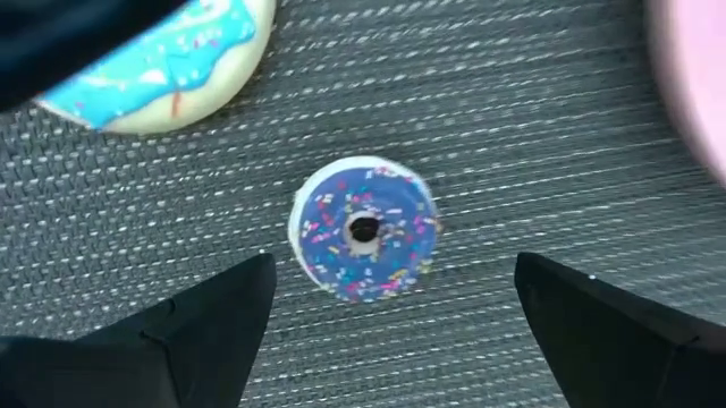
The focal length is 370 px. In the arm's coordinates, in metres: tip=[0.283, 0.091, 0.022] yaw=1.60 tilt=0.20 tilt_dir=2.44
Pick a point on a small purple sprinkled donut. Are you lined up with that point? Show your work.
Small purple sprinkled donut: pixel (363, 230)
Going straight down, the gripper lands at: (392, 258)
Error right in the picture: about -0.010 m
Error up in the picture: about 0.009 m
Picture right, in the arm's axes = (cos(yaw), sin(yaw)) = (cos(1.60), sin(1.60)) = (-0.029, 1.000)
Picture up, in the arm's axes = (-sin(yaw), cos(yaw)) = (-1.000, -0.029)
Move = error right * picture right + error up * picture up = -0.010 * (-0.029, 1.000) + 0.009 * (-1.000, -0.029) = (-0.009, -0.010) m
Target = tip + move = (0.283, 0.091) + (-0.009, -0.010) = (0.274, 0.081) m
Distance to move = sqrt((-0.009)^2 + (-0.010)^2) = 0.013 m
Lined up (within 0.02 m)? 0.013 < 0.02, so yes
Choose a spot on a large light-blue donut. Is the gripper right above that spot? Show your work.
Large light-blue donut: pixel (160, 57)
Going straight down, the gripper lands at: (392, 258)
Error right in the picture: about -0.061 m
Error up in the picture: about 0.059 m
Picture right, in the arm's axes = (cos(yaw), sin(yaw)) = (cos(1.60), sin(1.60)) = (-0.029, 1.000)
Picture up, in the arm's axes = (-sin(yaw), cos(yaw)) = (-1.000, -0.029)
Move = error right * picture right + error up * picture up = -0.061 * (-0.029, 1.000) + 0.059 * (-1.000, -0.029) = (-0.057, -0.063) m
Target = tip + move = (0.283, 0.091) + (-0.057, -0.063) = (0.226, 0.028) m
Distance to move = sqrt((-0.057)^2 + (-0.063)^2) = 0.085 m
Lined up (within 0.02 m)? 0.085 >= 0.02, so no
